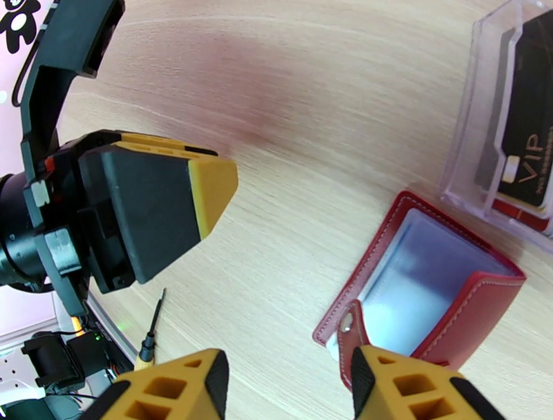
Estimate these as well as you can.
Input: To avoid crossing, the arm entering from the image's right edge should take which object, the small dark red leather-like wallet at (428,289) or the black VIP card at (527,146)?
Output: the black VIP card
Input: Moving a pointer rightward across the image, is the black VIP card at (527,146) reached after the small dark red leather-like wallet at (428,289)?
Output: yes
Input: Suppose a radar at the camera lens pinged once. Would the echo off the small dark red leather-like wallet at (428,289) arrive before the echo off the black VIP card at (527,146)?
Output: no
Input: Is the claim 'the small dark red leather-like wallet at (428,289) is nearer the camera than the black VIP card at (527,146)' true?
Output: no
